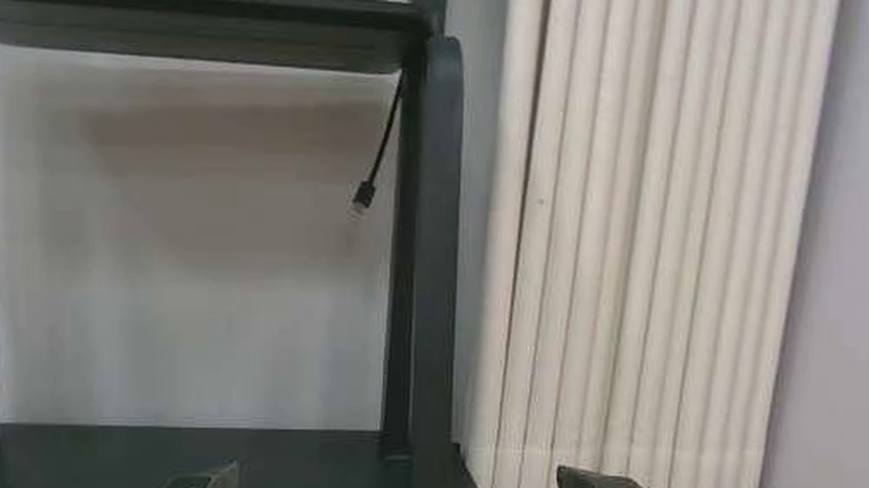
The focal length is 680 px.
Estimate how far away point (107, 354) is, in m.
0.940
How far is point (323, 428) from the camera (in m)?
0.985
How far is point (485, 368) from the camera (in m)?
0.819
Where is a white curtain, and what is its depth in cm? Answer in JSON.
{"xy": [650, 199], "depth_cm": 77.9}
